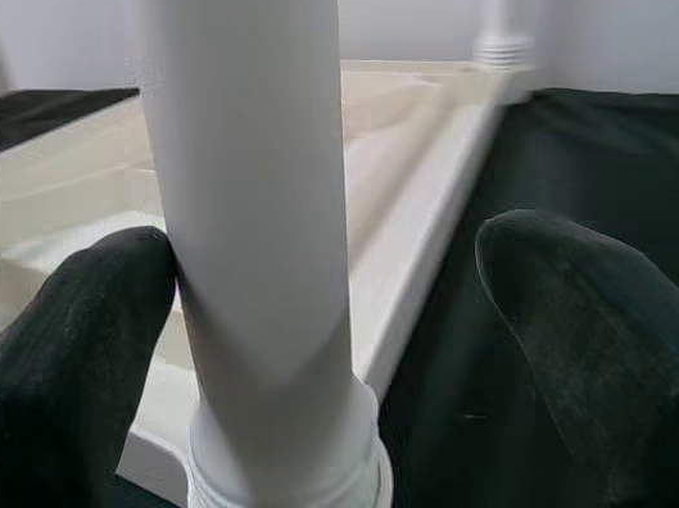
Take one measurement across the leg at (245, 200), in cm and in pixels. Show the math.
Actual span ~ 3.1 cm
Edges: (163, 208), (343, 191)
Span in pixels = sqrt((343 - 163)**2 + (208 - 191)**2) = 181 px
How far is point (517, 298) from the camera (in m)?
0.087
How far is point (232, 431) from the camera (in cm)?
9.2
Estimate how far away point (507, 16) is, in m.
0.511
